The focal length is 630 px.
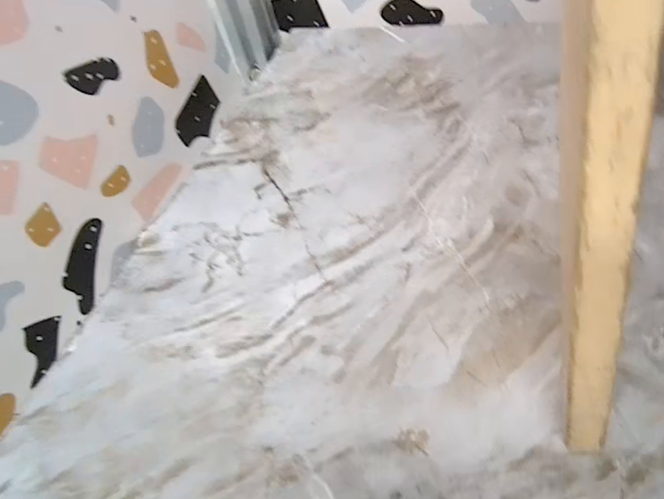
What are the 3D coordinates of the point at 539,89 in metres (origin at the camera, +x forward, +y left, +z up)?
(0.384, -0.130, 0.090)

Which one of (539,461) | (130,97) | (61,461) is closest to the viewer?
(539,461)

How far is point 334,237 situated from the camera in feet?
1.12

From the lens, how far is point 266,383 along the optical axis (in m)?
0.28

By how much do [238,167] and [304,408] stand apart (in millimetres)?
186

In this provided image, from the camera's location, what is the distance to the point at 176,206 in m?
0.40

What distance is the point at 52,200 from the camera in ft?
1.31

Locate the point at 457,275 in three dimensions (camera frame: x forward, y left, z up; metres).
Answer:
(0.298, -0.062, -0.013)

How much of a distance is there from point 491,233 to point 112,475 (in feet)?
0.66

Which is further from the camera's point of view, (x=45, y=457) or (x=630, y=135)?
(x=45, y=457)

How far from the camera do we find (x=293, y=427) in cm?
26.4

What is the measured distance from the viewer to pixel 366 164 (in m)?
0.38

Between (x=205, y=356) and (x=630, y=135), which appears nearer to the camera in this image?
(x=630, y=135)

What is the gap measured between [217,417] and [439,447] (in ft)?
0.33

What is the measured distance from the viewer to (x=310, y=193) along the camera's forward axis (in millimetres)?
373

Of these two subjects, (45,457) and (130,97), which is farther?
(130,97)

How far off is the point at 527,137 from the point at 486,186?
0.143 ft

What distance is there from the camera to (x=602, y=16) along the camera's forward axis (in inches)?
4.72

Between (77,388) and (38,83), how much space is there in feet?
0.57

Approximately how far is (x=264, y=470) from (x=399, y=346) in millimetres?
76

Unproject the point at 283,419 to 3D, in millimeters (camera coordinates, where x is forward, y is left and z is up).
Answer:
(268, 19, -69)

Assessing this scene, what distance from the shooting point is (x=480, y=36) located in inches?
17.54

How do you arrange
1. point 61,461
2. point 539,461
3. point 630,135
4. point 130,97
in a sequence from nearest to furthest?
1. point 630,135
2. point 539,461
3. point 61,461
4. point 130,97
